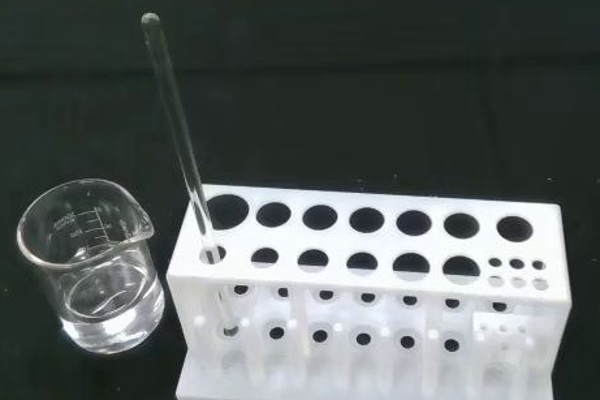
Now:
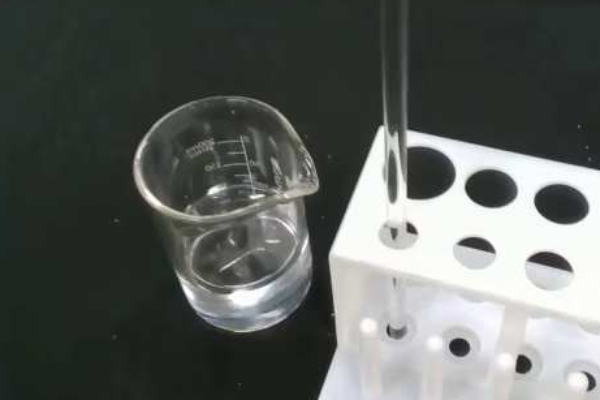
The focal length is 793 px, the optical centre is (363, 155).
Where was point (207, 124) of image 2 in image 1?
[68, 203]
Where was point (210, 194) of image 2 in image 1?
[78, 255]
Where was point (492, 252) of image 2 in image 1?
[276, 255]
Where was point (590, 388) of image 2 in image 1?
[366, 342]
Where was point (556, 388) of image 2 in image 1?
[343, 346]
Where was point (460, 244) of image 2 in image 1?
[254, 254]
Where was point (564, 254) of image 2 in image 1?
[321, 249]
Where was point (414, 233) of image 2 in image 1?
[223, 252]
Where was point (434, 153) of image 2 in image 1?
[233, 197]
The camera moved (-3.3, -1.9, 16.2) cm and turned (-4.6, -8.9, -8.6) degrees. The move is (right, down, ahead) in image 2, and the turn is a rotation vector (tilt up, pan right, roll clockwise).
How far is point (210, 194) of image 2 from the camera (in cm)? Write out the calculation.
In image 1: (78, 255)
Lens distortion: small
Without the rotation = (78, 255) rotated by (4.6, 8.9, 8.6) degrees = (205, 155)
Disparity in y = 155 − 194 = -39 px
Pixels from centre = 155 − 155 = 0 px
Depth = (focal length × move down − pixels from centre × move ahead) ÷ disparity = (793 × (-1.9) − 0 × 16.2) ÷ (-39) = (-1506.7 − 0) ÷ (-39) = -1506.7 ÷ (-39) = 38.6 cm
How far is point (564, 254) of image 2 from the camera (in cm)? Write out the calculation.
In image 1: (321, 249)
Lens distortion: small
Without the rotation = (321, 249) rotated by (4.6, 8.9, 8.6) degrees = (435, 187)
Disparity in x = 435 − 564 = -129 px
Pixels from centre = 435 − 363 = 72 px
Depth = (focal length × move right − pixels from centre × move ahead) ÷ disparity = (793 × (-3.3) − 72 × 16.2) ÷ (-129) = (-2616.9 − 1166.4) ÷ (-129) = -3783.3 ÷ (-129) = 29.3 cm
